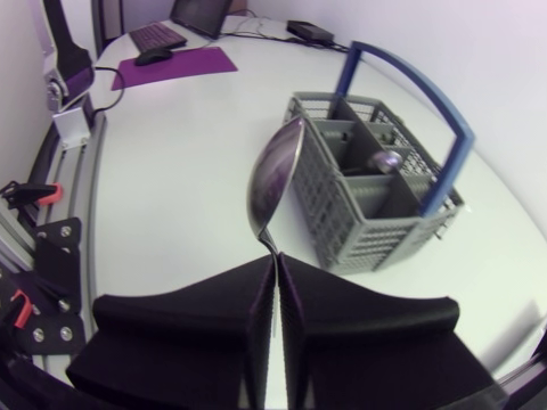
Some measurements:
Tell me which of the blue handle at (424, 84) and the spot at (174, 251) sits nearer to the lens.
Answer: the blue handle at (424, 84)
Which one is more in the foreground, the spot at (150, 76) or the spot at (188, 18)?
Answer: the spot at (150, 76)
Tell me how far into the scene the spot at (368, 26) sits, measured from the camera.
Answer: 0.789 metres
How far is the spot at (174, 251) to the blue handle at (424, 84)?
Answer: 0.315 metres
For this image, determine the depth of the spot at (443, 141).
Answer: 0.553 metres
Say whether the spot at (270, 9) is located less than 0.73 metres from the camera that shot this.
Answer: no
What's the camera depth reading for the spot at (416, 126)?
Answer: 0.573 metres
